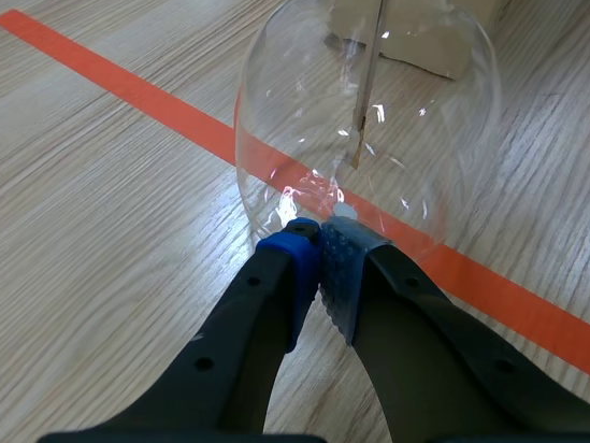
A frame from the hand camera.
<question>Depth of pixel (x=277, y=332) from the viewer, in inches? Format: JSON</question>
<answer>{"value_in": 4.4}</answer>
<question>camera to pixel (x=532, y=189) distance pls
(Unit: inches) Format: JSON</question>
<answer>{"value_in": 8.0}</answer>
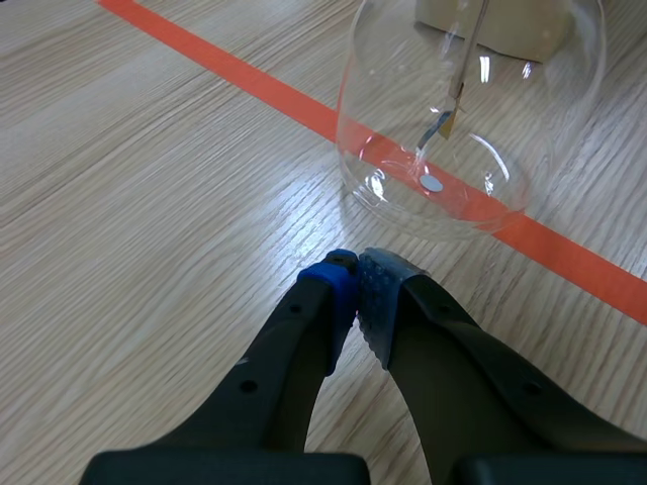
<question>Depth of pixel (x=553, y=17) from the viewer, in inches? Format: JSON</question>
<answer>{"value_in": 8.7}</answer>
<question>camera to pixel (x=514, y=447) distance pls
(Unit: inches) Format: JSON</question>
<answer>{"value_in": 2.4}</answer>
